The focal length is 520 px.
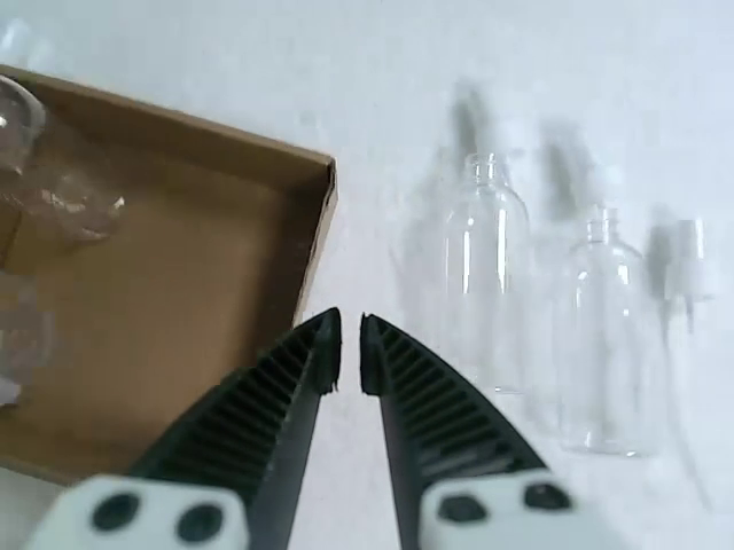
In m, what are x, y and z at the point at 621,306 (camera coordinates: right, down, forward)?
(0.121, 0.015, 0.259)

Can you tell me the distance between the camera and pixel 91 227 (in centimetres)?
25.8

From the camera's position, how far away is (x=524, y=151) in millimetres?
270

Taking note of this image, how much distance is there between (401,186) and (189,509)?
21.2 cm

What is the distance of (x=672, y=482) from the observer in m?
0.246

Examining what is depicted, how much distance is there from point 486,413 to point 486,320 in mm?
161

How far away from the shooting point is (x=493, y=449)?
9.0 centimetres

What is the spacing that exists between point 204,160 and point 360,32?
4.24 inches

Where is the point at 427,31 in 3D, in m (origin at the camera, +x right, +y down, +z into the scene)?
(0.026, -0.131, 0.278)

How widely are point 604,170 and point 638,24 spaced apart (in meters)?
0.085

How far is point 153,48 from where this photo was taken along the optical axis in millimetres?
274

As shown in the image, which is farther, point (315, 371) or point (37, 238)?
point (37, 238)

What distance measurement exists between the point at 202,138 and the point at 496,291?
0.156 meters

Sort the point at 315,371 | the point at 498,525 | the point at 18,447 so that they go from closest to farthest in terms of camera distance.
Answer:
the point at 498,525 < the point at 315,371 < the point at 18,447

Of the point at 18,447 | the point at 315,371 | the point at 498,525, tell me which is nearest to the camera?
the point at 498,525

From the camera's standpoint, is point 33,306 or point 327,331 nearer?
point 327,331

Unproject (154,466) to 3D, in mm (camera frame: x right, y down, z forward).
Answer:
(-36, 31, 84)

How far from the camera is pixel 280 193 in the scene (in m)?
0.265

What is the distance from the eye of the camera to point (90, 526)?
0.069 metres

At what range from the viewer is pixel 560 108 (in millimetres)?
273

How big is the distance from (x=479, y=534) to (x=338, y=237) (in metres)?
0.201

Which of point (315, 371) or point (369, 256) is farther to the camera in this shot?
point (369, 256)

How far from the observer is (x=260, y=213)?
0.264m
